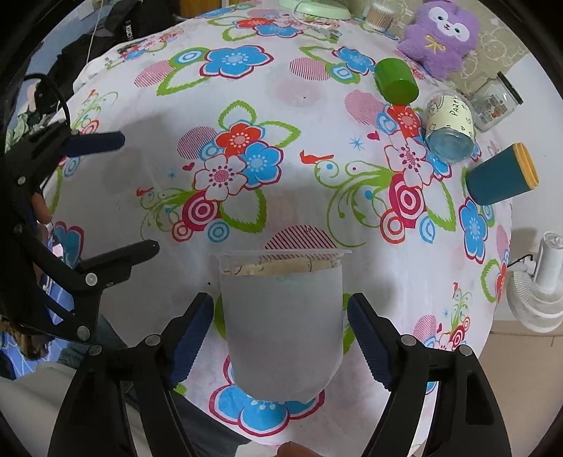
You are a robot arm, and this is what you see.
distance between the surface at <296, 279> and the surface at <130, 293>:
13.3 cm
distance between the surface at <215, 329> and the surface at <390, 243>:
15.4 cm
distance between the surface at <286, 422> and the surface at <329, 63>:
39.2 cm
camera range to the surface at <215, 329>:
13.9 cm
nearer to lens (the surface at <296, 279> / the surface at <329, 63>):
the surface at <296, 279>
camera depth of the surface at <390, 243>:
16.7 cm
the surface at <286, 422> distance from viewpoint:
12.9 cm
